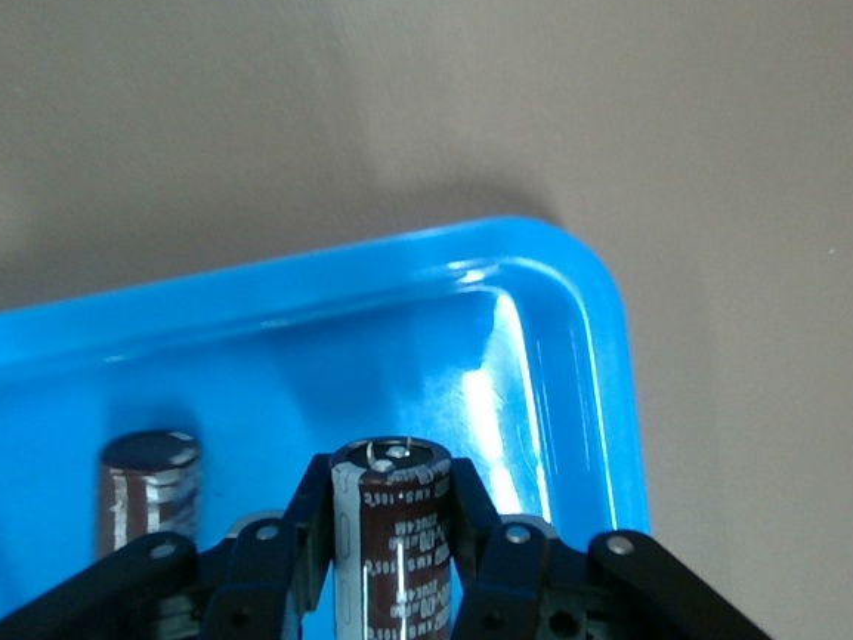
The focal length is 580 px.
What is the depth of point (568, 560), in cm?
11.1
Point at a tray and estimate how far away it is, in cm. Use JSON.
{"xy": [473, 337], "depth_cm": 19.3}
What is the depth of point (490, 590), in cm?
9.2
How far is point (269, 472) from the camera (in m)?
0.195
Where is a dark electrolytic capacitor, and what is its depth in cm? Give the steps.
Pixel: (391, 481)
Opposite edges: (336, 538), (448, 538)
Size in the image = 448 - 336 = 112 px
Real size ≈ 2.7 cm
Depth = focal length * real size / size in the image = 580 * 2.7 / 112 = 14.0 cm
